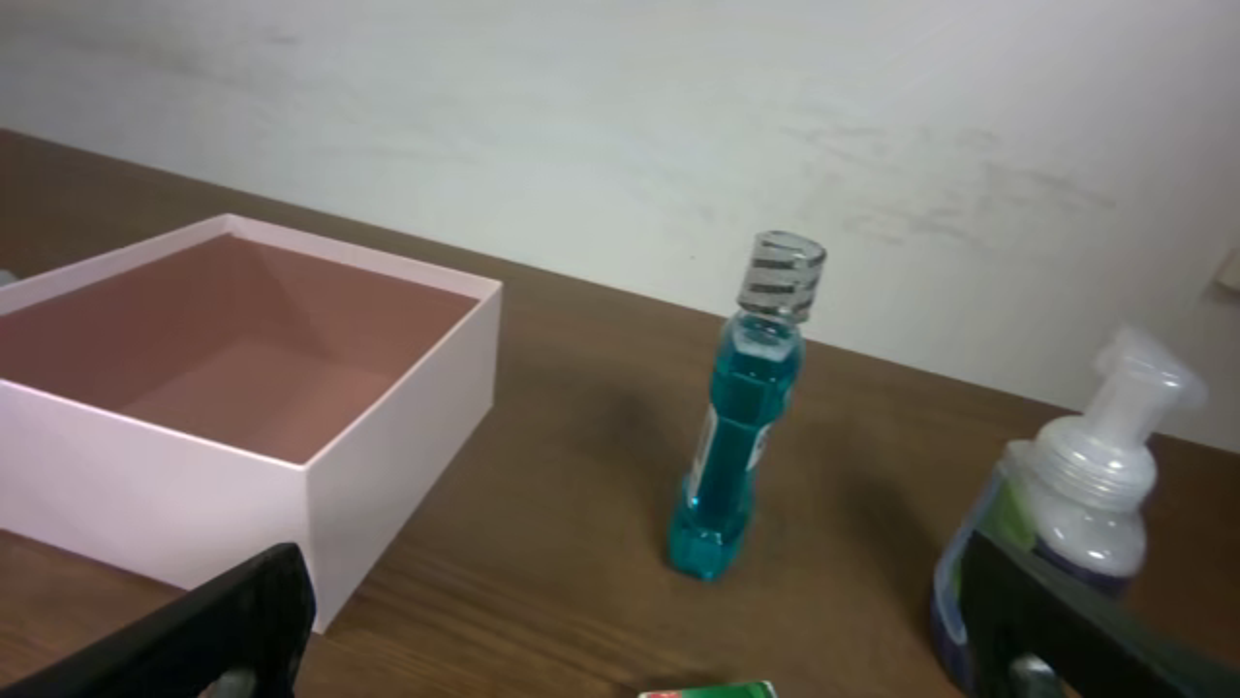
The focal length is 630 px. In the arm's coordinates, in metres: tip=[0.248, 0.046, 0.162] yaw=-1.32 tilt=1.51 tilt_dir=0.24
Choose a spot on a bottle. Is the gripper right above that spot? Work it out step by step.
Bottle: pixel (760, 355)
Spot straight below the gripper: below the image
Error right in the image: about 0.069 m
Error up in the image: about 0.165 m
Image right, in the arm's axes = (cos(yaw), sin(yaw)) = (cos(-1.32), sin(-1.32)) = (0.248, -0.969)
Image up, in the arm's axes = (-sin(yaw), cos(yaw)) = (0.969, 0.248)
Move = error right * image right + error up * image up = 0.069 * (0.248, -0.969) + 0.165 * (0.969, 0.248) = (0.177, -0.026) m
Target = tip + move = (0.248, 0.046) + (0.177, -0.026) = (0.425, 0.020) m
Distance to move = sqrt(0.177^2 + (-0.026)^2) = 0.179 m
Lined up (within 0.02 m)? 0.179 >= 0.02, so no
